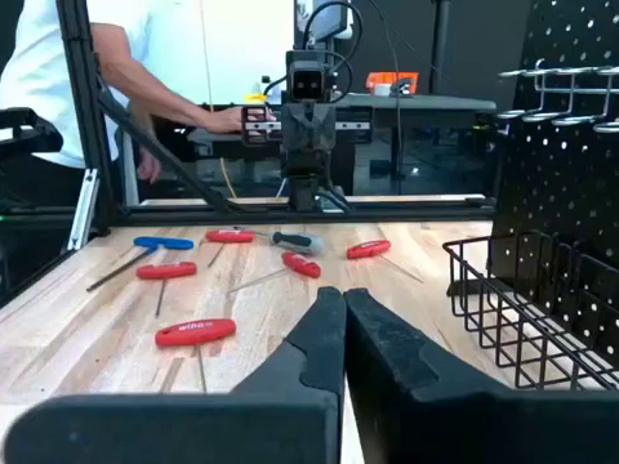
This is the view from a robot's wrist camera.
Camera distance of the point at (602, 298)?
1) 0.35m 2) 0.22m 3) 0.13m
1)
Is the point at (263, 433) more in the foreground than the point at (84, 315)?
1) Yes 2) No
1)
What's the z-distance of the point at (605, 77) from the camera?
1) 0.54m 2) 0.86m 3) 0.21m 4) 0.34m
4)
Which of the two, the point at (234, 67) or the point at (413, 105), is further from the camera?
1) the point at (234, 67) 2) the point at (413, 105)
1)
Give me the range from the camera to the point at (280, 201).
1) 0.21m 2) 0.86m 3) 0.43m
2)
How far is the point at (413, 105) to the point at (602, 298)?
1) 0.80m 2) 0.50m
1)
